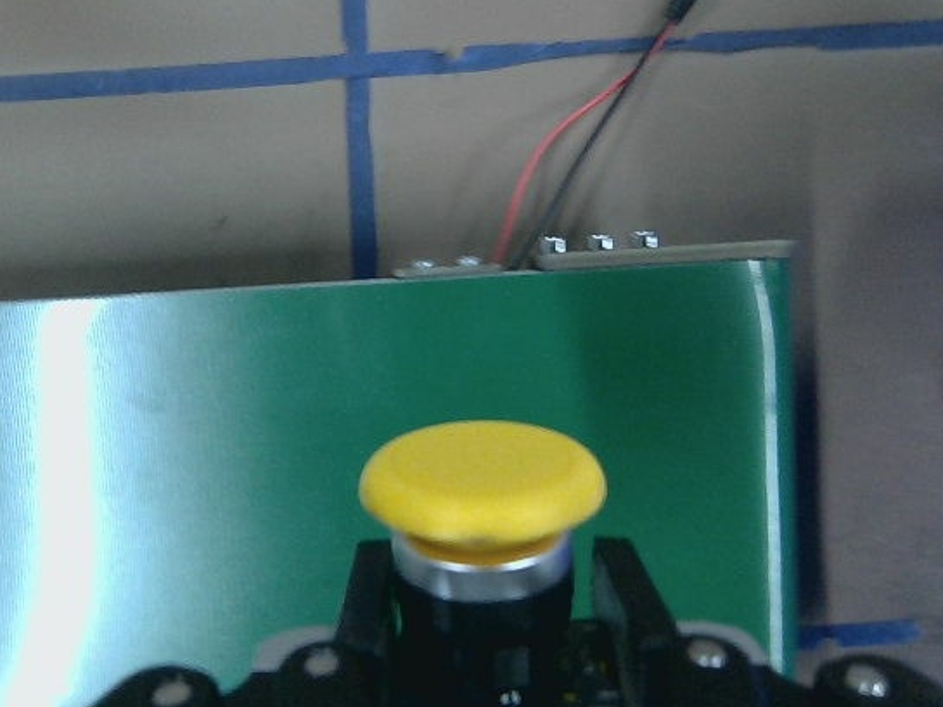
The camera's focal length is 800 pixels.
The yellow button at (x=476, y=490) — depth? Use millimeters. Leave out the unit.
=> 137
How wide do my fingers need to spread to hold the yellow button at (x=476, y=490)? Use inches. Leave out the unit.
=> 1.7
